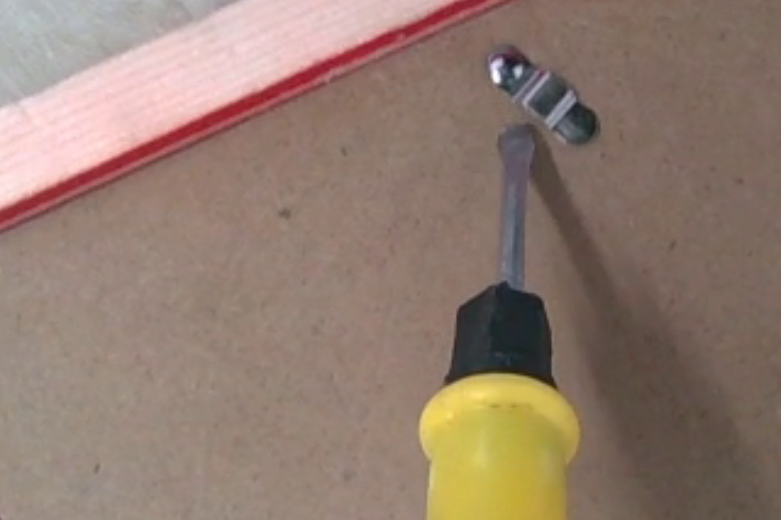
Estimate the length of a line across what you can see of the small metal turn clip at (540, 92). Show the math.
Actual size ≈ 2.3 cm
Opposite edges: (493, 52), (592, 135)
Size in pixels = sqrt((592 - 493)^2 + (135 - 52)^2) = 129 px
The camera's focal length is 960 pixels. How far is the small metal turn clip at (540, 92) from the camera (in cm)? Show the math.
Depth = focal length * actual size / size in pixels = 960 * 2.3 / 129 = 17.1 cm
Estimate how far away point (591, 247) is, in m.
0.167
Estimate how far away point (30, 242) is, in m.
0.169
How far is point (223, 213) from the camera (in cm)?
16.7
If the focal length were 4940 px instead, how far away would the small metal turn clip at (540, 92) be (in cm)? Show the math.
Depth = focal length * actual size / size in pixels = 4940 * 2.3 / 129 = 88.1 cm
